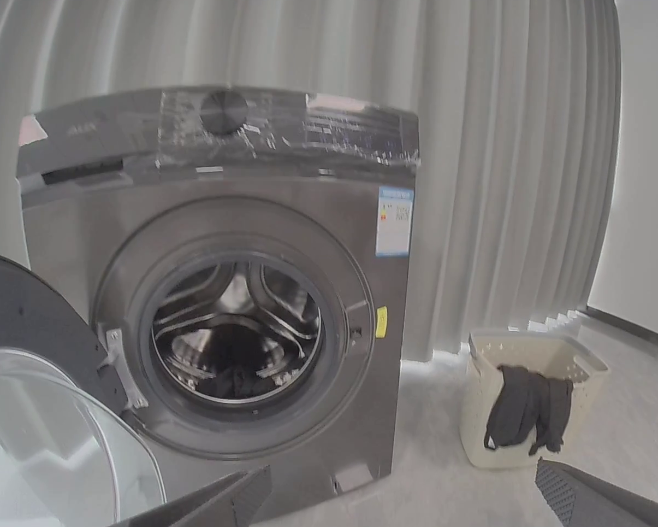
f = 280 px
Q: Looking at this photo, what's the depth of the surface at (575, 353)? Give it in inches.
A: 24.5 inches.
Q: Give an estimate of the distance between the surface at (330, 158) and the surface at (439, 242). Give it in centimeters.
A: 75.8 centimeters.
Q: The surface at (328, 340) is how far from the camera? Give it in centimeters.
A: 47.5 centimeters.
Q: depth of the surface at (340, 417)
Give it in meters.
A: 0.507 meters.
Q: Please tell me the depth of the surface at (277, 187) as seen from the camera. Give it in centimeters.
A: 39.5 centimeters.
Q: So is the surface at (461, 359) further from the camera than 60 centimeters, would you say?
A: Yes.
